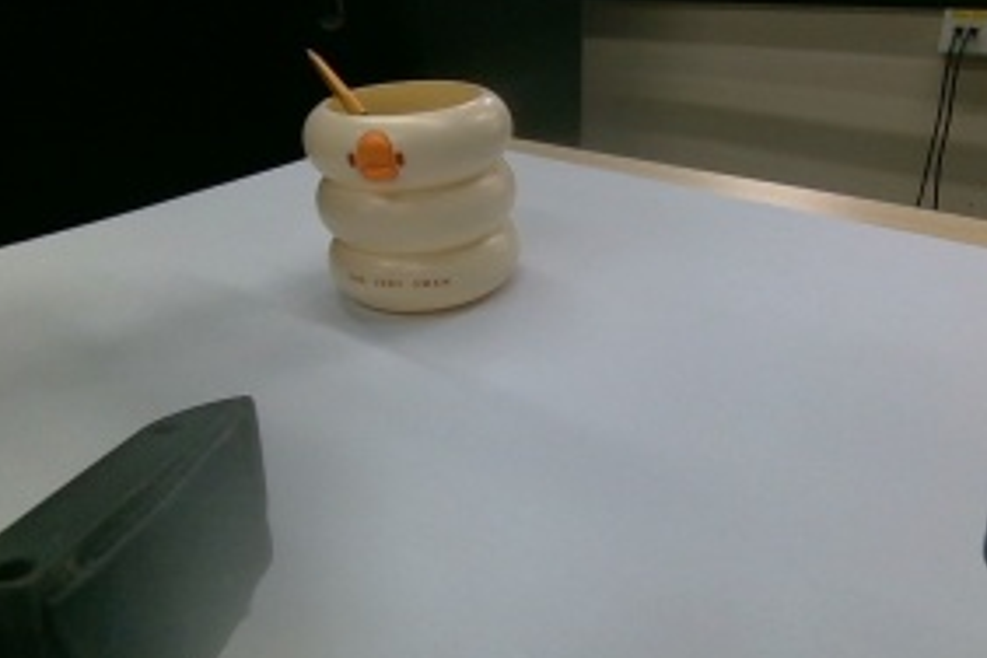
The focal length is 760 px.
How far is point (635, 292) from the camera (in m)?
0.401
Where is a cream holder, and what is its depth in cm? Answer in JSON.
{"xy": [407, 159], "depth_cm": 34.2}
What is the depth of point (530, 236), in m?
0.476
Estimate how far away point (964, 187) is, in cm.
141.5
